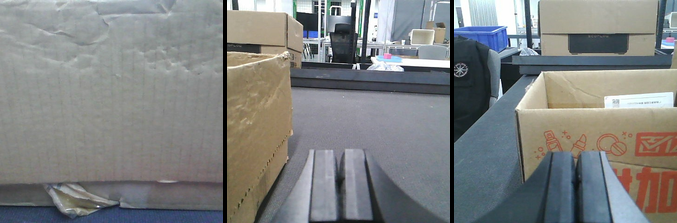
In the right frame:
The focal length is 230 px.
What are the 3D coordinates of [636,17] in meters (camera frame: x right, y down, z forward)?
(0.272, -0.358, 0.863)

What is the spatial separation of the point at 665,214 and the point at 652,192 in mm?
46

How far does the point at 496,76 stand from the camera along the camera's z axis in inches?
47.03

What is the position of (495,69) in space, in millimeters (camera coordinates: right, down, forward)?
(-358, -214, 1185)

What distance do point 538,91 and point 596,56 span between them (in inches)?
26.82

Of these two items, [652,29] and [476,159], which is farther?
[652,29]

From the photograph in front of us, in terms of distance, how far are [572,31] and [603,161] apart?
882 mm

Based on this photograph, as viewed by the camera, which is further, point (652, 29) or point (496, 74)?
point (496, 74)

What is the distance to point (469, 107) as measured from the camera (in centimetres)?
110.2

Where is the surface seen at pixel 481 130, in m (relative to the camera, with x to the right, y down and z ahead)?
(-0.185, 0.042, 0.515)

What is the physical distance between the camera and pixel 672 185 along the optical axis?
215 millimetres

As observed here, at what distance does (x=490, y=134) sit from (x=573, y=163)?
0.43 metres

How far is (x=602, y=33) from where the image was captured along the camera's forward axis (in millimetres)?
898

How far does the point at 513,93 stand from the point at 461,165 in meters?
0.40

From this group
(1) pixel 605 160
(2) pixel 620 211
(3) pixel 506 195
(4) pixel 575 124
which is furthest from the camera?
(3) pixel 506 195

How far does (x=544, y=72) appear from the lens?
34.1 centimetres

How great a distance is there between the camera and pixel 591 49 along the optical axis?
0.95m

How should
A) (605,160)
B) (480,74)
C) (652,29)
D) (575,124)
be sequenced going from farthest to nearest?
1. (480,74)
2. (652,29)
3. (575,124)
4. (605,160)

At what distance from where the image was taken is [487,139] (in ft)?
1.55

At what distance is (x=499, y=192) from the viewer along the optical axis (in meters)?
0.33

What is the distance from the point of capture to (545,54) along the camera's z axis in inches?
38.20

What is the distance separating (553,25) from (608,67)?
0.908ft

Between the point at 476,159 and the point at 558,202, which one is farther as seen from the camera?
the point at 476,159
